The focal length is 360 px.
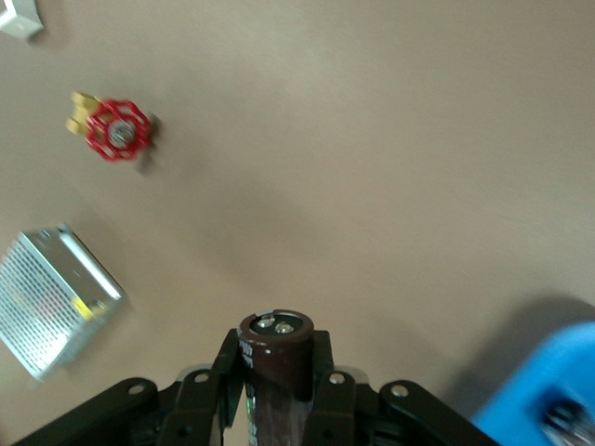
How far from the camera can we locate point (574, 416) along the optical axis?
0.778 feet

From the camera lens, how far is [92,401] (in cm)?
10.4

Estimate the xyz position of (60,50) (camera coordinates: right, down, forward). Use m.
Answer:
(-0.221, -0.163, 0.330)

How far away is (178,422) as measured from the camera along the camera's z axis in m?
0.09

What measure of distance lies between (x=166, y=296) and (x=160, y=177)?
111mm

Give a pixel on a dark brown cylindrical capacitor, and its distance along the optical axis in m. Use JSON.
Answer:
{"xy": [275, 372], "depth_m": 0.135}

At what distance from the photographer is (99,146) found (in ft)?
0.92

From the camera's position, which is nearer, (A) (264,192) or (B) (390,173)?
(B) (390,173)

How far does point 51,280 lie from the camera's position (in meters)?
0.32

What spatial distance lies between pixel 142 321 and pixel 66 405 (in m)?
0.15

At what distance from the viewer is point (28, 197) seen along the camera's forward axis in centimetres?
36.6

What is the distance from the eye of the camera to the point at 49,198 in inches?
14.10

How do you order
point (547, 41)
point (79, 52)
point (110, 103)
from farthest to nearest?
point (79, 52)
point (110, 103)
point (547, 41)

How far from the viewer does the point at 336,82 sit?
0.27m

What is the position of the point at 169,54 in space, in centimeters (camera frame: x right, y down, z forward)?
(-11.0, -14.5, 30.0)

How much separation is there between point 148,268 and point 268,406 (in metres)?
0.24

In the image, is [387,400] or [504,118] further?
[504,118]

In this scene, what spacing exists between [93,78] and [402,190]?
0.952 ft
